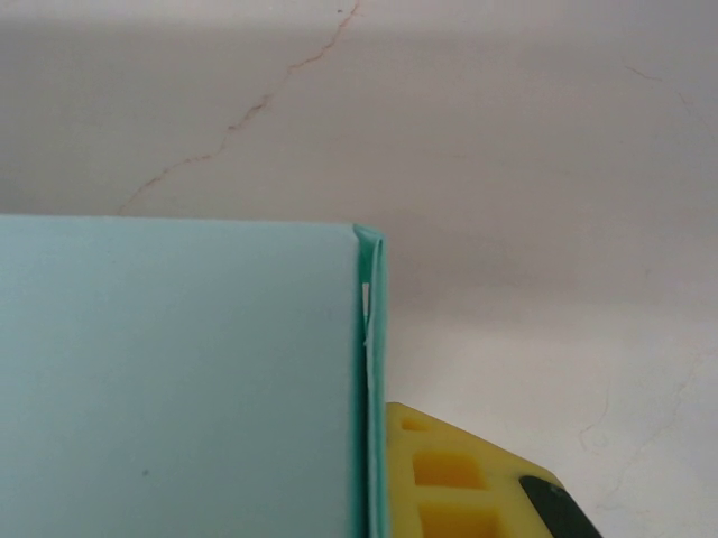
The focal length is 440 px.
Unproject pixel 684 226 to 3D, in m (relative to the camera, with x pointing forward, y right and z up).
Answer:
(0.147, 0.111, 0.014)

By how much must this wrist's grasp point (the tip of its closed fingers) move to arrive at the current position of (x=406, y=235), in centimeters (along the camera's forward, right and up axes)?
(5.5, 1.5, 4.5)

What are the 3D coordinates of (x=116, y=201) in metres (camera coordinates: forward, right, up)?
(0.150, -0.082, 0.023)

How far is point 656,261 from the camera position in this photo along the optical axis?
14.8 centimetres

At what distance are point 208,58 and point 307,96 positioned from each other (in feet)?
0.119

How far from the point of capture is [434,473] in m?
0.071

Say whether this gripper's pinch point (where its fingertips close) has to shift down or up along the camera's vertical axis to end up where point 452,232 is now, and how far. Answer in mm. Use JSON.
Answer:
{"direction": "up", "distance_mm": 46}

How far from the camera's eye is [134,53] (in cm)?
14.8

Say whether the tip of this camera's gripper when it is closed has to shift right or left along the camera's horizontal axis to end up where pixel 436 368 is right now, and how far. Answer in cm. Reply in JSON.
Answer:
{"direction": "right", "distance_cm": 2.6}

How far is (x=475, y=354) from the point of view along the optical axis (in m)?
0.150

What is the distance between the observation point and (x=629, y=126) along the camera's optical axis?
147mm

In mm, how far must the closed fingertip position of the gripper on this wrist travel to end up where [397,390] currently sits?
59

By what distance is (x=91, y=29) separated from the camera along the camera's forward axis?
148mm

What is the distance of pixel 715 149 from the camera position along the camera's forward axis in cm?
14.6

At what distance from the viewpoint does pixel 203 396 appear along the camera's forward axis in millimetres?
52

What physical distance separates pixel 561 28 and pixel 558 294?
0.089 metres

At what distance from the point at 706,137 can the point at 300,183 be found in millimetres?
137

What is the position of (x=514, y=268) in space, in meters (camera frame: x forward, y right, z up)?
(0.149, 0.053, 0.000)

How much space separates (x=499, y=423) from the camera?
0.151m

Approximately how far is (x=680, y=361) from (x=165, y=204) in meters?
0.184

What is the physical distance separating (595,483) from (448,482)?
11.2cm

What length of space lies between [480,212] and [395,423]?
0.295 feet
